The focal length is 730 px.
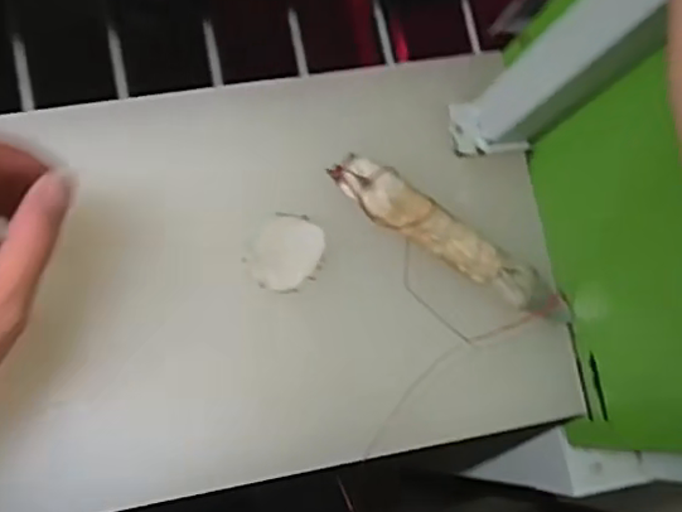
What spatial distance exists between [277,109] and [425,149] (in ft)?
0.315

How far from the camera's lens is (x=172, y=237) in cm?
43.0

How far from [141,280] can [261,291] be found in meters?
0.072

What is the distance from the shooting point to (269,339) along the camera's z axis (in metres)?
0.424

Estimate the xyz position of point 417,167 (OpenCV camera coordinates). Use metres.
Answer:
(0.045, -0.052, 0.470)

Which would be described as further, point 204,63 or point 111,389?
point 204,63

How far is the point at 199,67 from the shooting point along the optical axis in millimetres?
518

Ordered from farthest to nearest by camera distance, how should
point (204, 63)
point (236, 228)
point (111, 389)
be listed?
point (204, 63)
point (236, 228)
point (111, 389)

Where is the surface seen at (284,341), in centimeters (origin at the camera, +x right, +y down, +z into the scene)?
(-3.5, 5.2, 42.6)

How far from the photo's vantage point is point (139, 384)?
15.84 inches

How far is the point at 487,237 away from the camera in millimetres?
469

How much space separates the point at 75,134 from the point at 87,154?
1.5 cm

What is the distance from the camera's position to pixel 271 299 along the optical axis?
0.428 metres

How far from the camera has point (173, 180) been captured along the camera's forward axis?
0.438 meters

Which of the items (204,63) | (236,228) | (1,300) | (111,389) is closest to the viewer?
(1,300)

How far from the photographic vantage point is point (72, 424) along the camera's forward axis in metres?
0.385

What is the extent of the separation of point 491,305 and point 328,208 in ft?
0.372

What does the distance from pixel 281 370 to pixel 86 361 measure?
11.4cm

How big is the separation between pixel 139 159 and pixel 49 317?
11.1 centimetres

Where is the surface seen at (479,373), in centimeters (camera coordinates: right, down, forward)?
(8.0, 7.2, 44.2)

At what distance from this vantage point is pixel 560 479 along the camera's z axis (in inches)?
19.52

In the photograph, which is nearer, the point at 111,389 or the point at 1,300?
the point at 1,300

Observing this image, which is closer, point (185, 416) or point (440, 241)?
point (185, 416)
